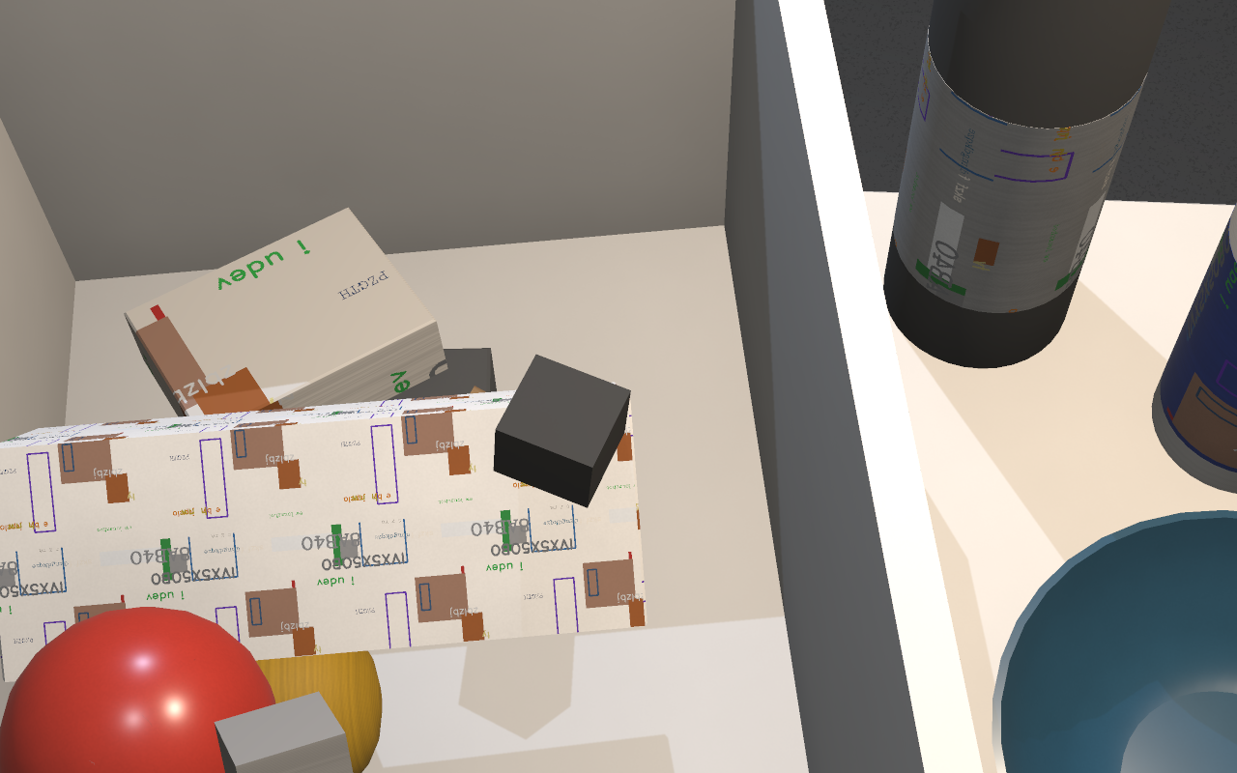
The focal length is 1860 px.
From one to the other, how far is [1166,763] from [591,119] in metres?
0.319

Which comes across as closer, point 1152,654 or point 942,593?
point 942,593

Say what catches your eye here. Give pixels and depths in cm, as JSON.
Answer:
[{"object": "box", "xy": [310, 530], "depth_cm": 55.9}]

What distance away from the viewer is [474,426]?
0.559 metres

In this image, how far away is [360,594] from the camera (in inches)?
22.09

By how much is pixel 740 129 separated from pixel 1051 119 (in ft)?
0.405

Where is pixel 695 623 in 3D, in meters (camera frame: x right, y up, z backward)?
(0.029, -0.088, -0.689)

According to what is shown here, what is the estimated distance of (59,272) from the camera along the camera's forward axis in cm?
75.2

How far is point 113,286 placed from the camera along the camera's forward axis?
30.50 inches

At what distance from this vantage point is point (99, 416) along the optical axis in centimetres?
74.1

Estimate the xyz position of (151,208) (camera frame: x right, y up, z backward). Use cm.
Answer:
(-18.6, 7.1, -74.0)

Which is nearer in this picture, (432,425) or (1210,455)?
(432,425)

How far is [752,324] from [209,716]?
291 millimetres

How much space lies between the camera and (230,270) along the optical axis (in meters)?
0.690

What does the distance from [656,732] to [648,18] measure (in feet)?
0.847

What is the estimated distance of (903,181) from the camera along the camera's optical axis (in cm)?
70.8

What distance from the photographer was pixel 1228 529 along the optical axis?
663 mm

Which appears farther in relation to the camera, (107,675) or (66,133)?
(66,133)
